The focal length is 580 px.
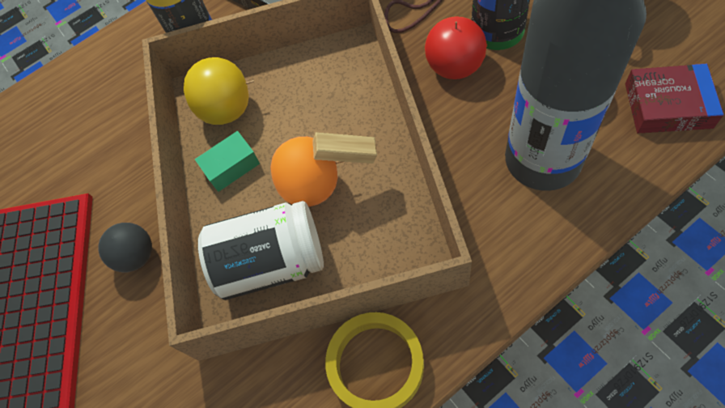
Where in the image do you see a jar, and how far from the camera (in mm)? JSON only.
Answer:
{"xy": [260, 250], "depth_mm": 577}

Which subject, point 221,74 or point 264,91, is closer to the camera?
point 221,74

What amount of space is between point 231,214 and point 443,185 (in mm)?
260

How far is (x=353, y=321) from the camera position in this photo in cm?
59.3

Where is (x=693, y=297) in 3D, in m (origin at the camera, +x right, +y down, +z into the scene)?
(0.699, 0.198, 1.223)

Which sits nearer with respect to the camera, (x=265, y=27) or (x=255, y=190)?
(x=255, y=190)

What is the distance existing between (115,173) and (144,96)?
0.12 meters

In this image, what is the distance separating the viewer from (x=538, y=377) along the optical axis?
1192 millimetres

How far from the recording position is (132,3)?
182.9 cm

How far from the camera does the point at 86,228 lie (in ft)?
2.30

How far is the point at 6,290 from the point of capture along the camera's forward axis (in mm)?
667

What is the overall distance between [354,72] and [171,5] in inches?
9.40

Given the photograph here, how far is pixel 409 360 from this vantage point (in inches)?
23.31

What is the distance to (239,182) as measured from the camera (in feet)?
2.32

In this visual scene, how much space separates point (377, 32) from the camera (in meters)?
0.75

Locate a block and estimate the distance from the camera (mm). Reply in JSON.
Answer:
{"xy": [227, 161], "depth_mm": 689}

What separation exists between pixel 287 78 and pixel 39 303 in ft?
1.32

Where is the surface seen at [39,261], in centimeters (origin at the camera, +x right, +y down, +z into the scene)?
(-38.0, 6.7, 68.1)
